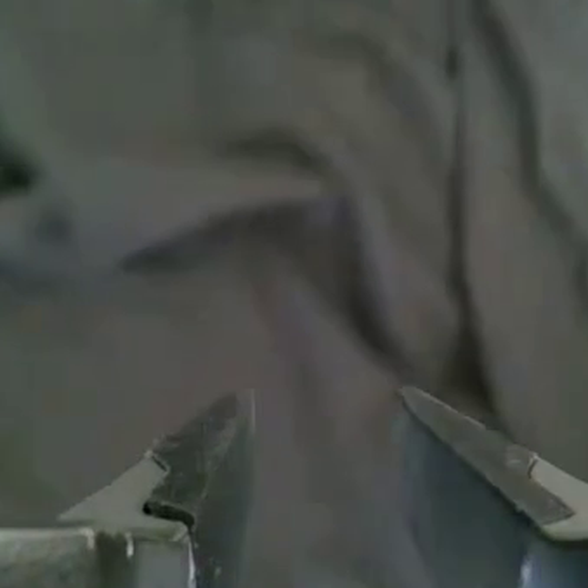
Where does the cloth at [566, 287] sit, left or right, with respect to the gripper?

right

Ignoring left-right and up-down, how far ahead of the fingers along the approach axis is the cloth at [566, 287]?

12.9 centimetres

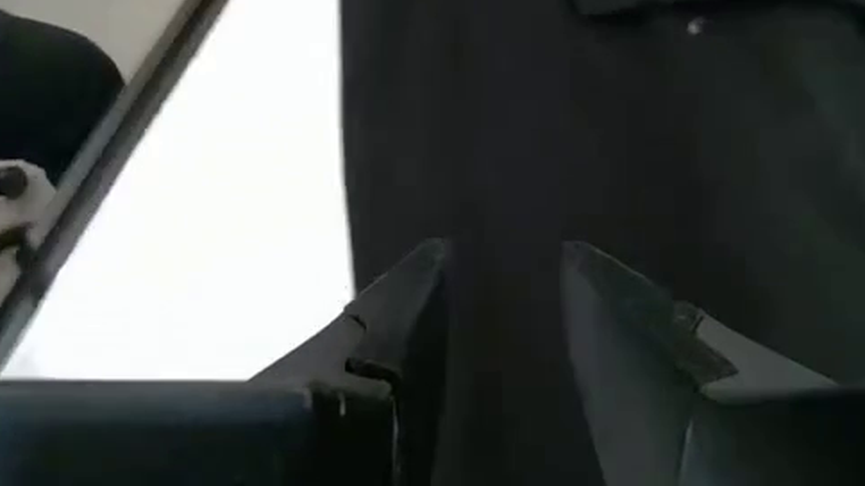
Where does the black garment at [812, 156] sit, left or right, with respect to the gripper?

right

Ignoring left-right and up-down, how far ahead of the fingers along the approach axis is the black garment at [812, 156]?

8.0 centimetres

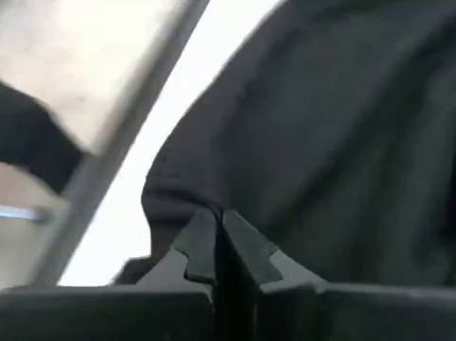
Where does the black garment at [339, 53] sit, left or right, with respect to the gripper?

right

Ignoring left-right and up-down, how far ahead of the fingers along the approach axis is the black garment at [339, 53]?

8.2 centimetres

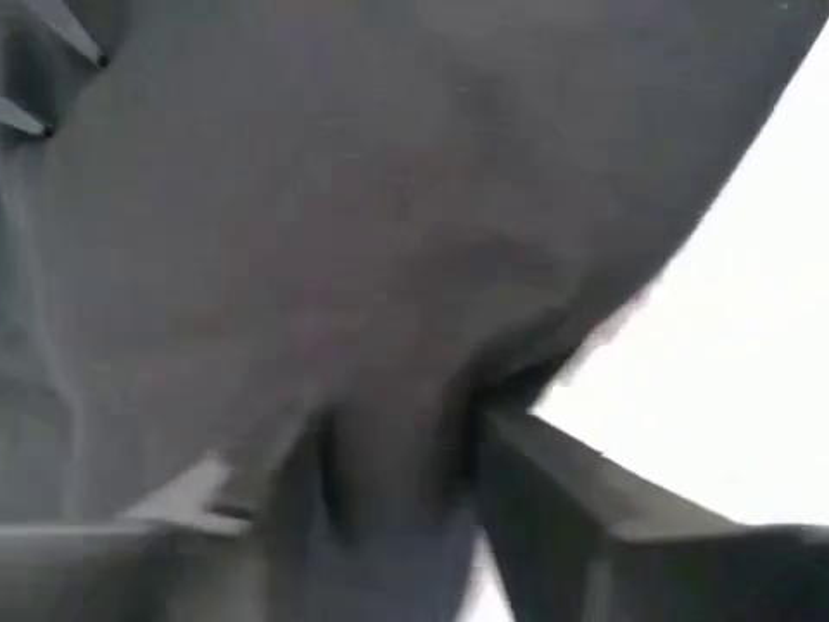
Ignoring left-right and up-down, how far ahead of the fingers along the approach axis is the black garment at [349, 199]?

4.2 centimetres

